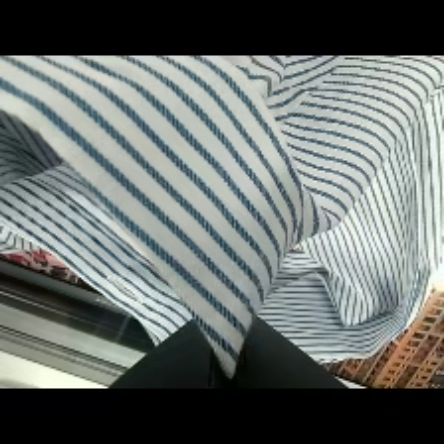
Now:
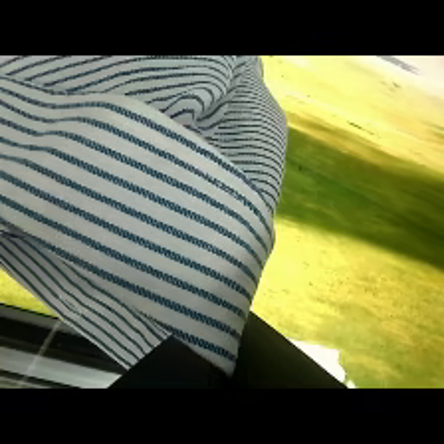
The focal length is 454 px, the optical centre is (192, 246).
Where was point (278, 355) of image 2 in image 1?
on the gripper
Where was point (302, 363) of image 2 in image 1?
on the gripper
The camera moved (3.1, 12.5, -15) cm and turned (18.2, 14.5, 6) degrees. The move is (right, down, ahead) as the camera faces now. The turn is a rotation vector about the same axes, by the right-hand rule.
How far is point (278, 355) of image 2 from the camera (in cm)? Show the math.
In image 1: it moves with the camera, so can't triangulate
Depth by eye: about 12.2 cm
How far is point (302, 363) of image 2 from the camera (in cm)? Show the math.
In image 1: it moves with the camera, so can't triangulate
Depth by eye: about 11.8 cm
